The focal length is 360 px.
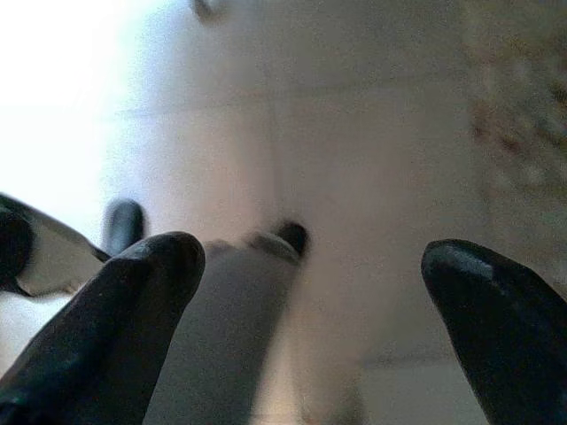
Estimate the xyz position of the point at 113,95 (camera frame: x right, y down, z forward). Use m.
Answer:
(-0.292, -0.195, 0.615)

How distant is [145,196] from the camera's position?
621mm

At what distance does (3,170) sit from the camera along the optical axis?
0.639m

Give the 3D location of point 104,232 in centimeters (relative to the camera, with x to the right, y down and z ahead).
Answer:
(-30.8, 4.1, 61.6)

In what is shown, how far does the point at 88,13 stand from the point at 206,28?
8.33 inches

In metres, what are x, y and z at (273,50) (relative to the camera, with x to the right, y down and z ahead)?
(-0.017, -0.259, 0.586)

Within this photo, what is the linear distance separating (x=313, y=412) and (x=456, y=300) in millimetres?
633

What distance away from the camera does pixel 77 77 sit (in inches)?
24.39

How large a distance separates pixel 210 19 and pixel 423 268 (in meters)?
0.613

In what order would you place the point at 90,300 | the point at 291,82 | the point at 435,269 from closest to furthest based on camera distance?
the point at 90,300
the point at 435,269
the point at 291,82

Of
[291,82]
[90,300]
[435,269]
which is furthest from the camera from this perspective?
[291,82]

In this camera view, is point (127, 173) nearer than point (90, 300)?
No

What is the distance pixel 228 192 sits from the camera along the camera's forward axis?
1.998 ft

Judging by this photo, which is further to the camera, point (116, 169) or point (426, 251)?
point (116, 169)

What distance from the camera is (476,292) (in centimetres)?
7.6

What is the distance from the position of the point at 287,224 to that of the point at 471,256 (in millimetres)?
529

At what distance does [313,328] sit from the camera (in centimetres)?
61.3

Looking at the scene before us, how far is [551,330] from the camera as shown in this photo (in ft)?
0.197

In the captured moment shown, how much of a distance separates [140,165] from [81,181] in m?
0.113

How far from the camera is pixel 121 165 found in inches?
24.44

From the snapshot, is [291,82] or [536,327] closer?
[536,327]

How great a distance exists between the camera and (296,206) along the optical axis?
1.981 feet
